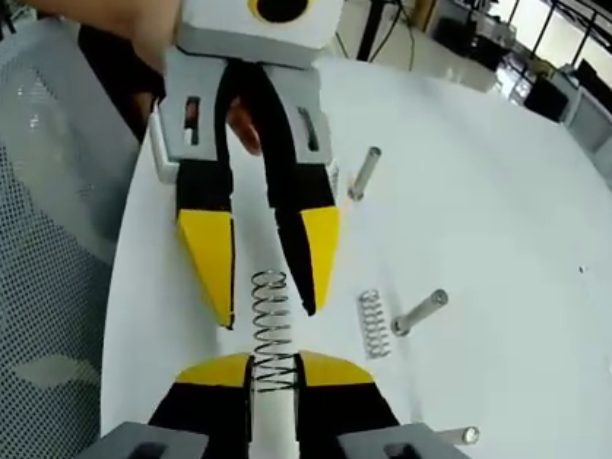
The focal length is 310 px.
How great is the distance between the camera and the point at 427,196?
33.3 centimetres

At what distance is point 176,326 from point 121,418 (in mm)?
76

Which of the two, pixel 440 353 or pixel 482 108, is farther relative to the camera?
pixel 482 108

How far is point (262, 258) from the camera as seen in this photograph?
0.240 m

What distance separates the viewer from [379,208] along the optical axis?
0.992 ft

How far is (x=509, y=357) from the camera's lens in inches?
9.02

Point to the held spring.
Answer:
(273,320)

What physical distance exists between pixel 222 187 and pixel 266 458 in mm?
162

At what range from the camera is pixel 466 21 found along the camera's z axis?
3490mm

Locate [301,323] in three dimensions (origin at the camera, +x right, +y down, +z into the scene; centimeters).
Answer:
(-0.2, 6.7, 21.4)

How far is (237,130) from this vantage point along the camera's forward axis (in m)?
0.181

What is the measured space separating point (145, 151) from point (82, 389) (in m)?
0.237

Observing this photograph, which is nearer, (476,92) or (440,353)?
(440,353)

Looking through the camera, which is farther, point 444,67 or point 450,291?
point 444,67

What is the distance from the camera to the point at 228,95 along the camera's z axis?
0.140m

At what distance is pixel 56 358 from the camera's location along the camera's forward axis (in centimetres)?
14.8

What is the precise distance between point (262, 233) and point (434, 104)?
1.441ft

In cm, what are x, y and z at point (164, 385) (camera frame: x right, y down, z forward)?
(-8.7, 10.1, 16.5)
